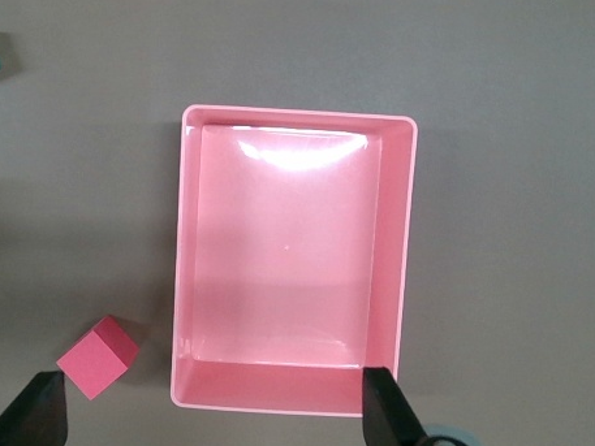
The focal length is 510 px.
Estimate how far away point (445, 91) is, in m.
0.605
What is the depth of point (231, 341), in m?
0.630
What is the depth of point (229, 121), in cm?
58.4
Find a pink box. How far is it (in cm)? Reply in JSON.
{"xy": [102, 355], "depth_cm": 57.3}
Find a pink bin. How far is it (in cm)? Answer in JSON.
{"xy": [294, 195], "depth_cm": 61.5}
